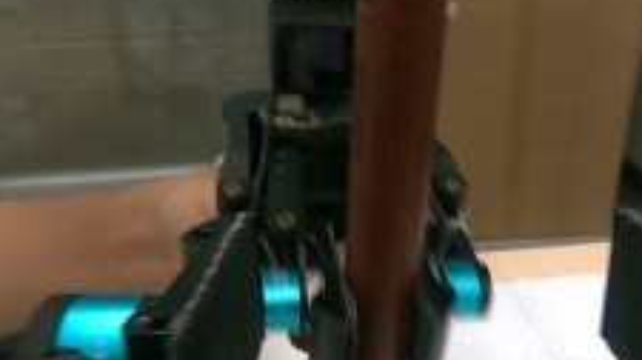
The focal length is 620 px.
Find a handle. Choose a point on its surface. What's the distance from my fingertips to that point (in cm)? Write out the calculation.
Where the fingertips would meet: pixel (419, 267), depth ≈ 11.2 cm
Handle: pixel (395, 147), depth ≈ 12.8 cm
Forward = object depth - fingertip depth = 12.8 - 11.2 = 1.6 cm
Right of the fingertips ≈ -0.4 cm
Down from the fingertips ≈ -2.4 cm
Straight-line distance = sqrt(forward^2 + right^2 + down^2) = sqrt(1.6^2 + (-0.4)^2 + (-2.4)^2) = 2.9 cm
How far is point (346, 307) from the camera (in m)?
0.14
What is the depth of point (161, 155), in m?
2.63
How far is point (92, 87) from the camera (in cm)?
247.0
